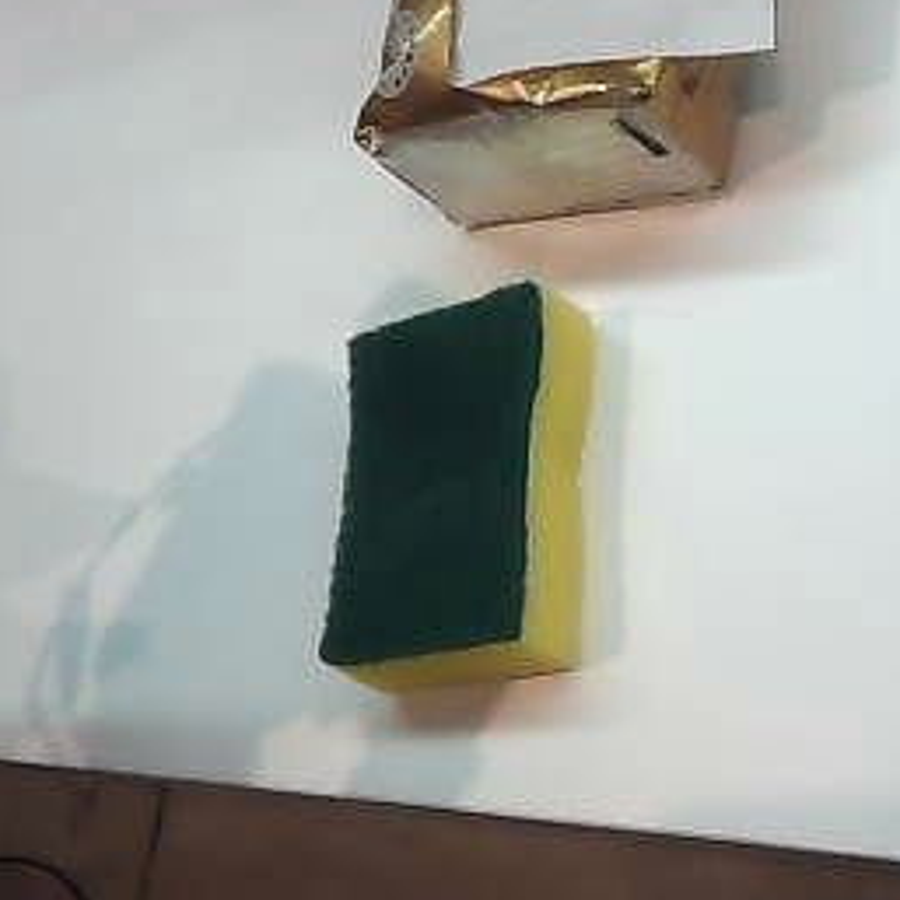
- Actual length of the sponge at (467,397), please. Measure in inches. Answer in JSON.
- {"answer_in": 4.2}
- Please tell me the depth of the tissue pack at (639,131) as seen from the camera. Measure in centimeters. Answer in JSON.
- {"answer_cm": 41.6}
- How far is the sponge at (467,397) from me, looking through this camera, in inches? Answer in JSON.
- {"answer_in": 17.3}
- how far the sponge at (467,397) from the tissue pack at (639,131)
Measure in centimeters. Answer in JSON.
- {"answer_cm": 8.5}
